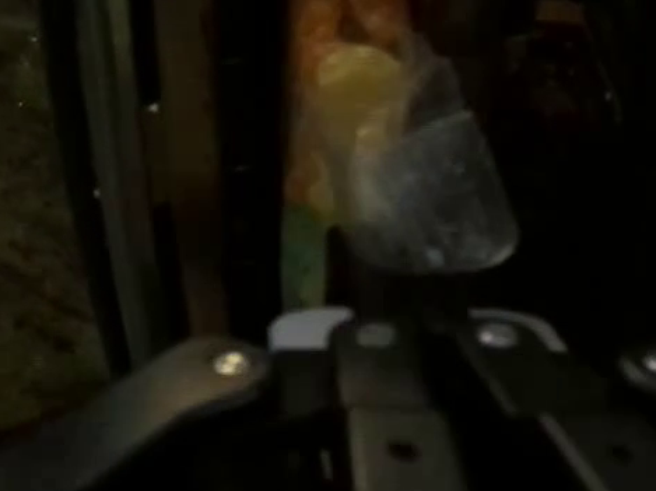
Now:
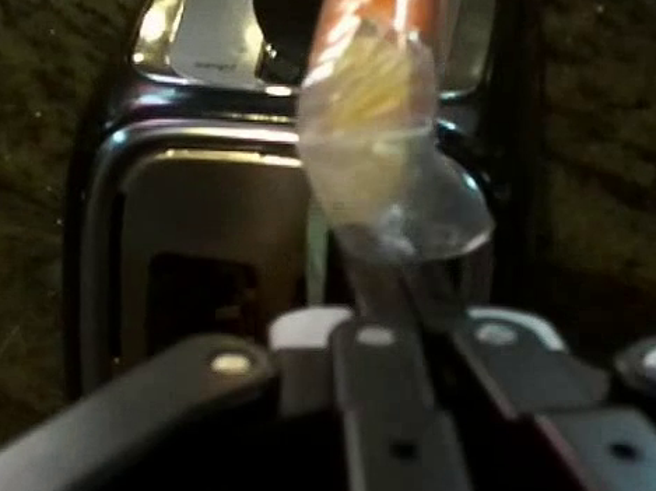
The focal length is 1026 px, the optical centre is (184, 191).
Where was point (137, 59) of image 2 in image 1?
out of view
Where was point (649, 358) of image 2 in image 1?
on the gripper
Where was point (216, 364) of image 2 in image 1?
on the gripper
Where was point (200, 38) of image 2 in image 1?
out of view
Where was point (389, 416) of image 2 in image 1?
on the gripper
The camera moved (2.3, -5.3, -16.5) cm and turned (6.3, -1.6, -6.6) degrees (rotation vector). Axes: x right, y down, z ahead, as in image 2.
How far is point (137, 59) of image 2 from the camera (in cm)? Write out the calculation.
In image 1: out of view, so can't triangulate
Depth by eye: about 34.3 cm
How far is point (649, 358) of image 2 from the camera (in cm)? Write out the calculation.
In image 1: it moves with the camera, so can't triangulate
Depth by eye: about 12.2 cm
